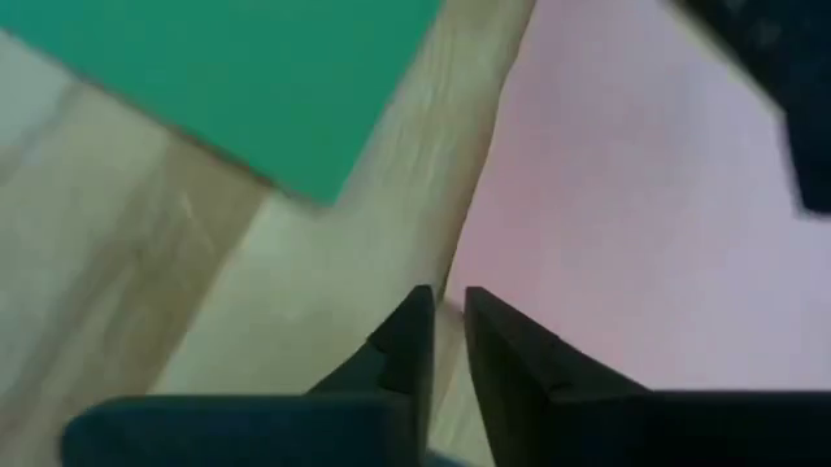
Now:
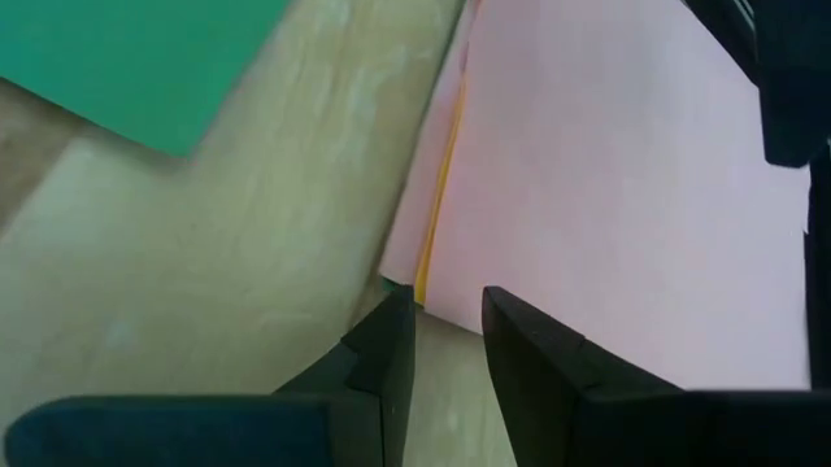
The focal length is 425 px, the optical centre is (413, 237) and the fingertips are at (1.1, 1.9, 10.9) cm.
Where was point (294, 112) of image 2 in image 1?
[395, 170]
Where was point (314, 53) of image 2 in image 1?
[409, 127]
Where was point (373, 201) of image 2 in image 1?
[444, 231]
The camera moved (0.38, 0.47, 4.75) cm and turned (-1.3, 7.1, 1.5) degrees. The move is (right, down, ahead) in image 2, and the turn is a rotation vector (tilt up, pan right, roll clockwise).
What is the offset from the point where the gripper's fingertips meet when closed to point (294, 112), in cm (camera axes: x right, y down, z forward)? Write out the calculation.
In image 1: (395, 170)
Lens distortion: small
Without the rotation = (395, 170) rotated by (1.3, -7.1, -1.5) degrees = (340, 160)
Parallax in y = 160 − 112 = 48 px
Pixels from centre = 160 − 237 = -77 px
Depth = (focal length × move down − pixels from centre × move ahead) / parallax = (425 × 0.47 − (-77) × 4.75) / 48 = (199.75 − (-365.75)) / 48 = 565.5 / 48 = 11.8 cm
Right of the camera = (x − centre x) × depth / focal length = (294 − 413) × 11.8 / 425 = -3.3 cm
Down from the camera = (y − centre y) × depth / focal length = (112 − 237) × 11.8 / 425 = -3.5 cm
Offset = (right, down, depth) − fingertips = (-3.3, -3.5, 11.8) − (1.1, 1.9, 10.9) = (-4.4, -5.4, 0.9) cm
Between the fingers? no
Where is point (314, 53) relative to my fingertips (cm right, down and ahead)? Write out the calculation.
In image 1: (409, 127)
Lens distortion: small
Without the rotation = (409, 127) rotated by (1.3, -7.1, -1.5) degrees = (353, 116)
Parallax in y = 116 − 53 = 63 px
Pixels from centre = 116 − 237 = -121 px
Depth = (focal length × move down − pixels from centre × move ahead) / parallax = (425 × 0.47 − (-121) × 4.75) / 63 = (199.75 − (-574.75)) / 63 = 774.5 / 63 = 12.3 cm
Right of the camera = (x − centre x) × depth / focal length = (314 − 413) × 12.3 / 425 = -2.9 cm
Down from the camera = (y − centre y) × depth / focal length = (53 − 237) × 12.3 / 425 = -5.3 cm
Offset = (right, down, depth) − fingertips = (-2.9, -5.3, 12.3) − (1.1, 1.9, 10.9) = (-4.0, -7.2, 1.4) cm
Between the fingers? no
